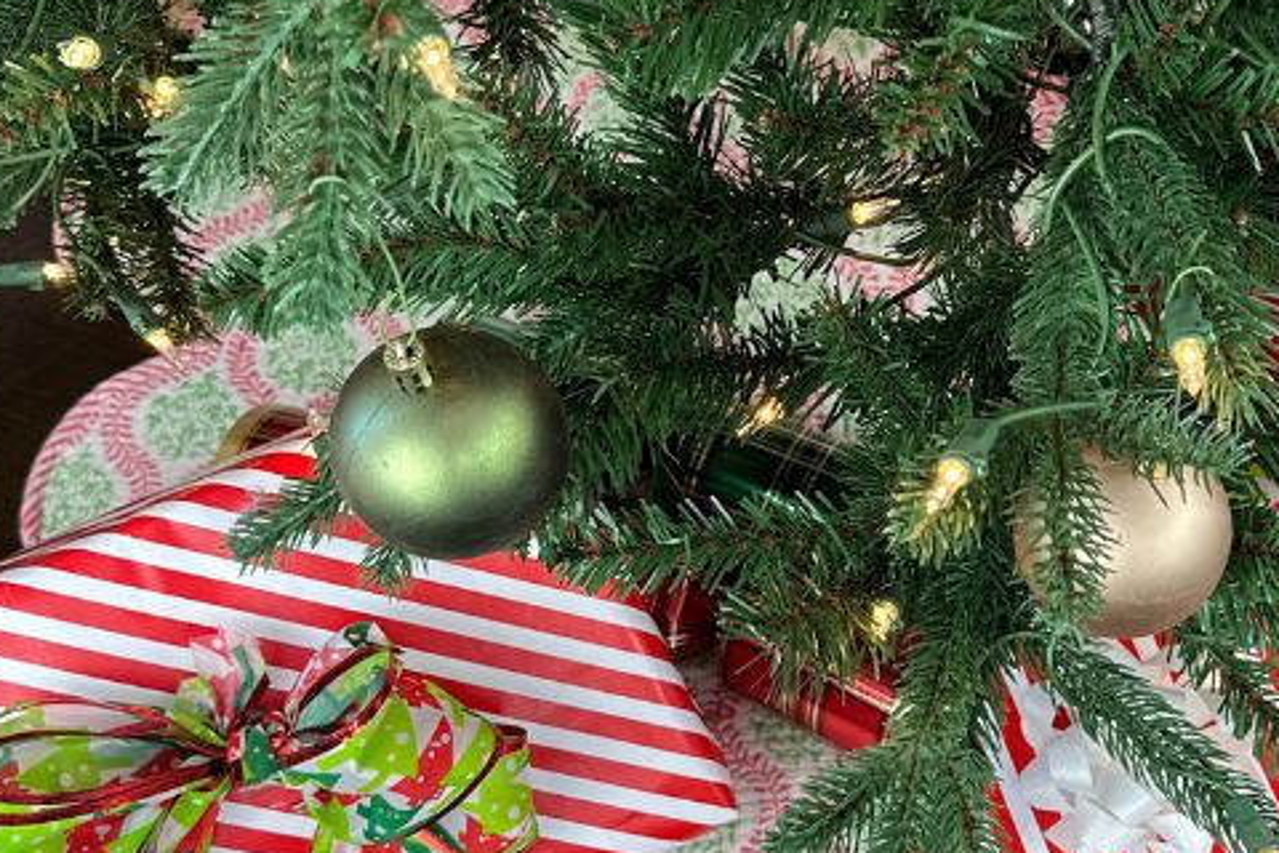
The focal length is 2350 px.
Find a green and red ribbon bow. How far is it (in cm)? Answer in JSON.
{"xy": [163, 790], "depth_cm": 80.7}
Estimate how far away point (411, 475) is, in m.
0.606
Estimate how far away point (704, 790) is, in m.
0.899
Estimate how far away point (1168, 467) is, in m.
0.602
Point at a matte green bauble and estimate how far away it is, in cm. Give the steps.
Position in the image: (448, 443)
Endpoints: (329, 419), (563, 465)
Size in the image = √((563 − 329)² + (465 − 419)²) = 238 px
True size ≈ 6.2 cm
Distance from the camera = focal length × true size / size in the image = 2350 × 6.2 / 238 = 61.2 cm
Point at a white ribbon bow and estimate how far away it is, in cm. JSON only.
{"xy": [1112, 787], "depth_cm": 84.7}
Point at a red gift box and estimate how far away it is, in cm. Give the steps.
Position in the image: (819, 702)
Endpoints: (720, 665), (888, 721)
Size in the image = √((888 − 720)² + (721 − 665)²) = 177 px
True size ≈ 7.1 cm
Distance from the camera = focal length × true size / size in the image = 2350 × 7.1 / 177 = 94.3 cm
